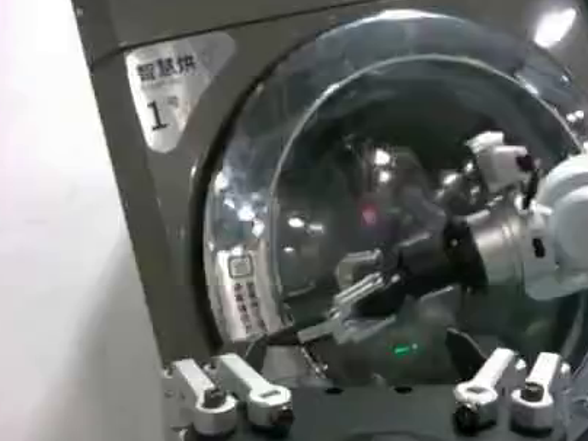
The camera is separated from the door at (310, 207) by 56.5 cm.
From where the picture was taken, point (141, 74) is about 55.5 cm away.
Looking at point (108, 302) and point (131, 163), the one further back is point (108, 302).
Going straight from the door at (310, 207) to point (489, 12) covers 36.3 cm.
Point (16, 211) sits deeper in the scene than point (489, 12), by 76.2 cm.
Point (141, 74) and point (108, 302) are 96.3 cm apart.
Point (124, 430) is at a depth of 131.5 cm.
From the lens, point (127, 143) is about 56.1 cm away.
